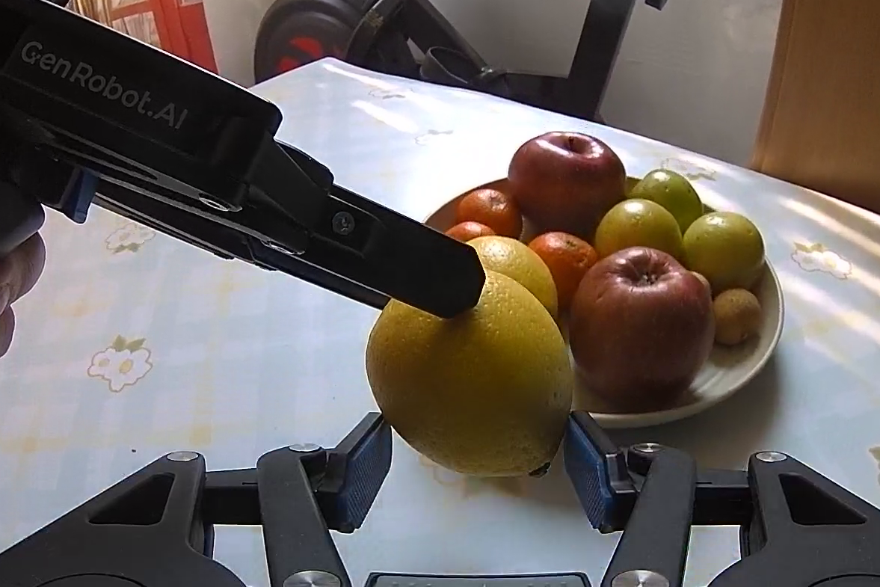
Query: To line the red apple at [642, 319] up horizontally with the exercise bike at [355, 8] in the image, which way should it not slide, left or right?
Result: Right.
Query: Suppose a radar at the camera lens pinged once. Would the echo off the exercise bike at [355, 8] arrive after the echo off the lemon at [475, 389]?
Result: Yes.
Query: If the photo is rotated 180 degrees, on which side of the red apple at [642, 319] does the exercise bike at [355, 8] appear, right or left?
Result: Right.
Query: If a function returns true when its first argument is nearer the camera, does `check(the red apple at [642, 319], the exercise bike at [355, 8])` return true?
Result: Yes.
